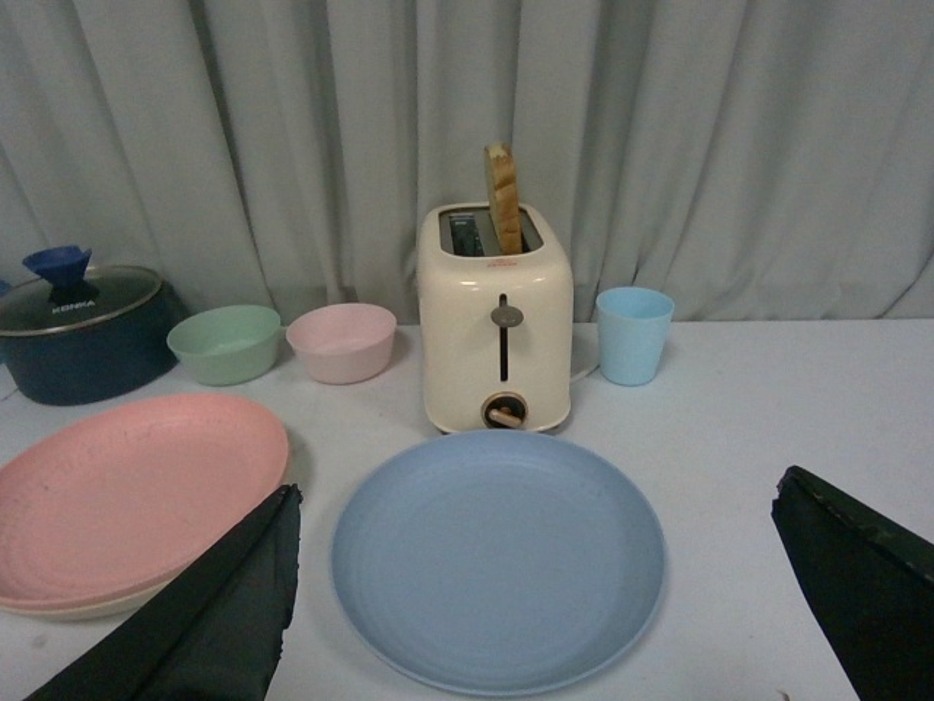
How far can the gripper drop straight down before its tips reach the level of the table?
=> 10.5 inches.
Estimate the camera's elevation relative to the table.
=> 13.3 inches.
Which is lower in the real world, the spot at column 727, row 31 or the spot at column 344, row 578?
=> The spot at column 344, row 578.
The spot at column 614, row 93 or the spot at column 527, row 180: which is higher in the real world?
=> The spot at column 614, row 93.
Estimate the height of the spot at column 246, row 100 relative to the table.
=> 10.7 inches.
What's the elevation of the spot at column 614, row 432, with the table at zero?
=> 0.0 inches.
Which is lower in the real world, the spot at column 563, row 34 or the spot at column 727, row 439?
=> The spot at column 727, row 439.
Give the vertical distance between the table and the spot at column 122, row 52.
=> 12.5 inches.
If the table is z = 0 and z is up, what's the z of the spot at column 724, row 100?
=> 10.3 inches.
